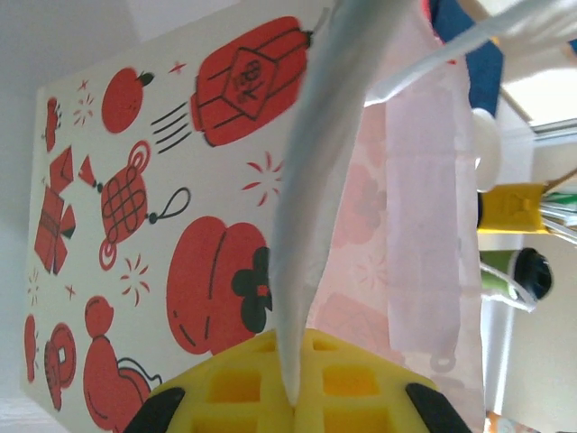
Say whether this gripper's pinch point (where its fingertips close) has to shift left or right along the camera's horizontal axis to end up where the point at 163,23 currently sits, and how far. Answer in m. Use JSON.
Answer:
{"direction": "left", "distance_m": 0.123}

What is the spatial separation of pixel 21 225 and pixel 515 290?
0.614 meters

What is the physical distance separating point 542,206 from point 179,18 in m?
0.578

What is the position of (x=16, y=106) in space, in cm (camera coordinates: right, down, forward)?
(-21.4, -8.6, 27.5)

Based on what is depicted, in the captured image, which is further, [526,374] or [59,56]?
[526,374]

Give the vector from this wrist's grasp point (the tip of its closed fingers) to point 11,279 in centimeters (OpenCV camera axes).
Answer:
(-21.7, 1.4, 17.9)

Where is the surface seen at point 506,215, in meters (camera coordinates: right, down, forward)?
(0.370, -0.002, 0.600)

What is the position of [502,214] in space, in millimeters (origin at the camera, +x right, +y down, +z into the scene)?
(367, -3, 605)

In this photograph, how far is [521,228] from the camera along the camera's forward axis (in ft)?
1.951

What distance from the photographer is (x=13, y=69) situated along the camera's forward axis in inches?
10.82

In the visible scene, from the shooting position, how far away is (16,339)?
0.274m

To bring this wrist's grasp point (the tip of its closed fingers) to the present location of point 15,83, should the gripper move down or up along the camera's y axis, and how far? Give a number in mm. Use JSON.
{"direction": "up", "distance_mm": 139}

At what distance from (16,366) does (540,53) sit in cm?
86.8

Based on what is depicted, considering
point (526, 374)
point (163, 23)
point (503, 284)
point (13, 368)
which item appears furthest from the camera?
point (526, 374)

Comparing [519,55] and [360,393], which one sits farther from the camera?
[519,55]

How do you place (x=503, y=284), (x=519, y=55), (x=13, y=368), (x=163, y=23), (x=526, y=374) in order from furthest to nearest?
(x=526, y=374), (x=519, y=55), (x=503, y=284), (x=163, y=23), (x=13, y=368)

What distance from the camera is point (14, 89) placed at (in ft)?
0.902

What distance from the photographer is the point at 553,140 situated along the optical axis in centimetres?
82.4

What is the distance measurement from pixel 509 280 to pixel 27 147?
616 millimetres

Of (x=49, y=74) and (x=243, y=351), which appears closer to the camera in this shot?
(x=243, y=351)

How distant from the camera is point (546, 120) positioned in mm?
827

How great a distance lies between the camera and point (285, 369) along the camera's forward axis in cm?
6.9

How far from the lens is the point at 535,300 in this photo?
0.533 meters

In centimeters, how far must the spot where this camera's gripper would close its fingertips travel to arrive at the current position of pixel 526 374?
87.4

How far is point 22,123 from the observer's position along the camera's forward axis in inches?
10.91

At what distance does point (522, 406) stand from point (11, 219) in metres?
0.929

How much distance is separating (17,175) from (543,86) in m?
0.890
